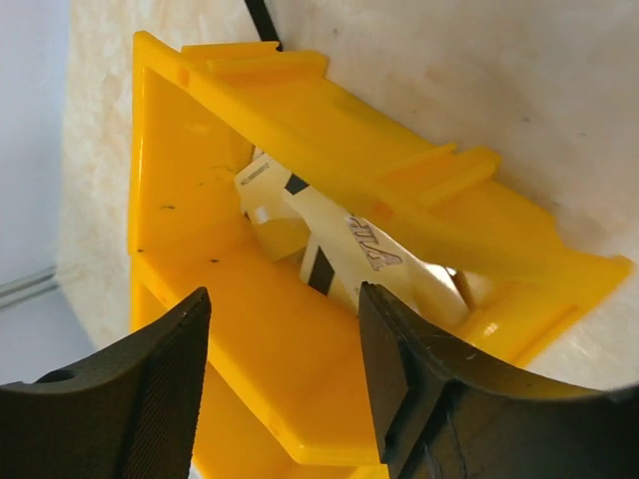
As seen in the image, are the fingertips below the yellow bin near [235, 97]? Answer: Yes
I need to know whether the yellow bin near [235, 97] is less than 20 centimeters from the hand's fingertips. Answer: Yes
